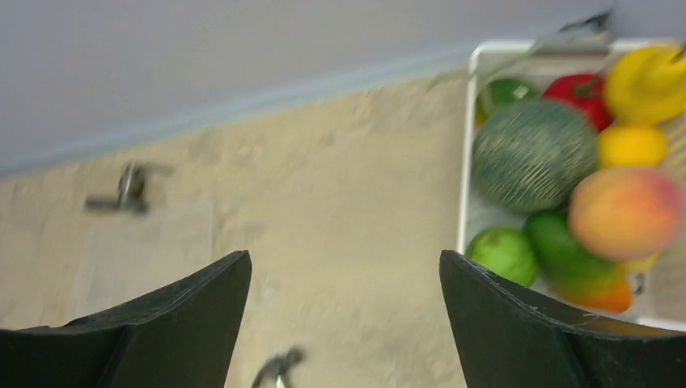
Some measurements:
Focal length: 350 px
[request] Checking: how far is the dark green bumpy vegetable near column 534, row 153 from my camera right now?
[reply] Looks like 0.313 meters.
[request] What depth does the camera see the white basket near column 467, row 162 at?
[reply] About 0.358 meters.
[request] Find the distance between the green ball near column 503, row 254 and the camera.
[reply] 0.328 meters.
